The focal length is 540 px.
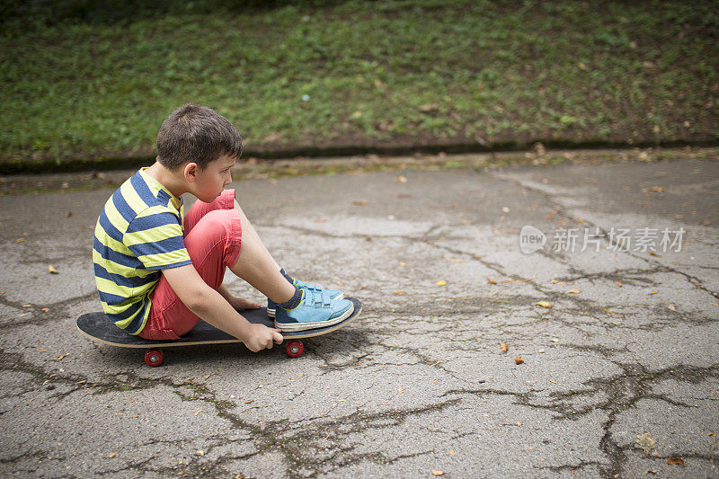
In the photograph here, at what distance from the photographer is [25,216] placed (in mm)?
4234

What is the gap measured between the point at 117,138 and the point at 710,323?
535cm

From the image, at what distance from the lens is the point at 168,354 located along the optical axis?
8.02ft

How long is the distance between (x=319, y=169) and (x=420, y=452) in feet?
13.3

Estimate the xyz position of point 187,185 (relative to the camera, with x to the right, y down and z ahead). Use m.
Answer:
(-0.68, -0.21, 2.14)

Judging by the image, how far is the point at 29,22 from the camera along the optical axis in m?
7.82

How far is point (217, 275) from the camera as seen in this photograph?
2.21m

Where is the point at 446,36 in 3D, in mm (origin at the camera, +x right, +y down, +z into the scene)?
(1229, -2879, 7660)

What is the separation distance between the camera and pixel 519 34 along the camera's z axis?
7621 millimetres

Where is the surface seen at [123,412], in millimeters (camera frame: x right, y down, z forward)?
(-886, 648, 2029)

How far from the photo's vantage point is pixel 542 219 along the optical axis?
13.7ft

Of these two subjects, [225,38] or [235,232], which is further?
[225,38]

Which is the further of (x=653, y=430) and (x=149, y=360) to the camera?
(x=149, y=360)

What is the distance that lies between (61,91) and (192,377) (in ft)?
18.6

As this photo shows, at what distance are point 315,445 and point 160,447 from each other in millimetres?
529

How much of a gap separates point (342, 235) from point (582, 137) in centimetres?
349

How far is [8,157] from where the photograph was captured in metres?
5.20

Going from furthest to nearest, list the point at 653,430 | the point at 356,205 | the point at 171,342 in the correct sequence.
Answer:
1. the point at 356,205
2. the point at 171,342
3. the point at 653,430

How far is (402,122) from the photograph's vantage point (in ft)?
20.0

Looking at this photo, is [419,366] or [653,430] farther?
[419,366]

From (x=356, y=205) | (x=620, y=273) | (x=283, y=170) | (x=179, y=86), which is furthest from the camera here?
(x=179, y=86)

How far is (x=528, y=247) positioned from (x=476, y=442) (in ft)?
6.79

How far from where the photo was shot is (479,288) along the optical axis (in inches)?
122
